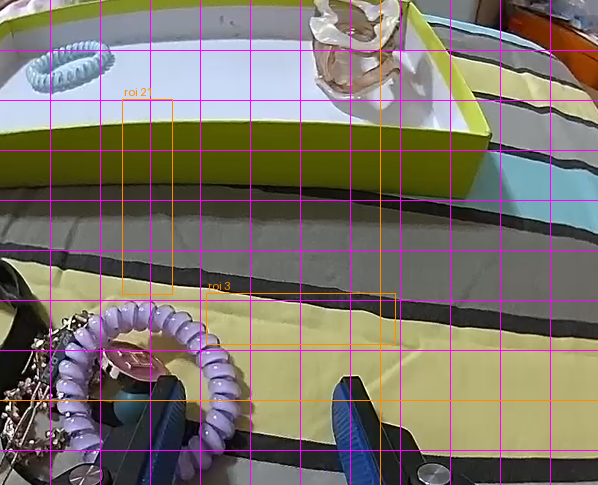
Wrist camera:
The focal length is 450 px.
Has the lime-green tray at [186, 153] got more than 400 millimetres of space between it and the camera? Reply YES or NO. NO
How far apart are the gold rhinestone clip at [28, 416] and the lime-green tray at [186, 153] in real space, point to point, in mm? The distance is about 106 millimetres.
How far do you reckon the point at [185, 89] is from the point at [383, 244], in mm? Roughly 135 millimetres in a straight line.
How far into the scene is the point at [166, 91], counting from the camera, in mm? Depth: 220 millimetres.
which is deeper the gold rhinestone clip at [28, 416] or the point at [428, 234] Looks like the point at [428, 234].
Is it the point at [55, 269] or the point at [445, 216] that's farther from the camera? The point at [445, 216], I'd say.
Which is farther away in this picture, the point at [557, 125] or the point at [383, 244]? The point at [557, 125] is farther.
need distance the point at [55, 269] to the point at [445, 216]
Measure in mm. roughly 151 millimetres
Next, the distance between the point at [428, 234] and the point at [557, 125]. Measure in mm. 141 millimetres or so.
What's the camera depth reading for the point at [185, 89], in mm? 221 millimetres from the camera.
